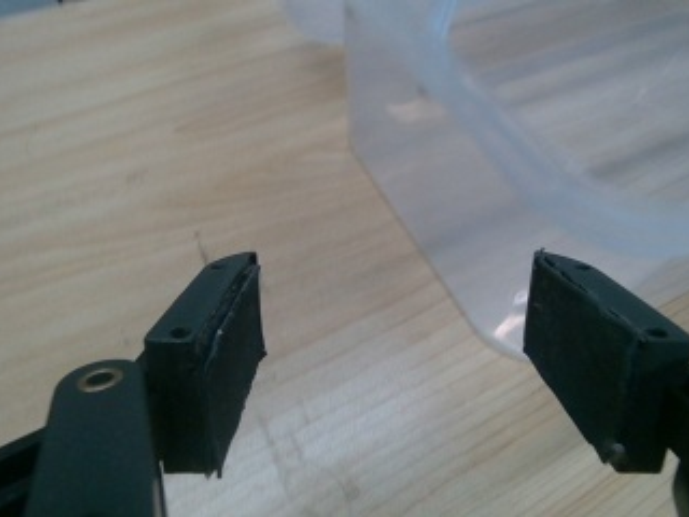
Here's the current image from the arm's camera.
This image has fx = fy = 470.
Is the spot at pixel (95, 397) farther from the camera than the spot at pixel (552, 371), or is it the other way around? Seen from the camera, of the spot at pixel (95, 397) and the spot at pixel (552, 371) the further one is the spot at pixel (552, 371).
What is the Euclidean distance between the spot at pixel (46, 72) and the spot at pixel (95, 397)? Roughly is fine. The real-world distance between the spot at pixel (46, 72) and the spot at pixel (95, 397) is approximately 328 millimetres.
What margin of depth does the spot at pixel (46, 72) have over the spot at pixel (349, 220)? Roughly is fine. Behind the spot at pixel (349, 220), at a greater camera distance, sits the spot at pixel (46, 72), by 69 millimetres.
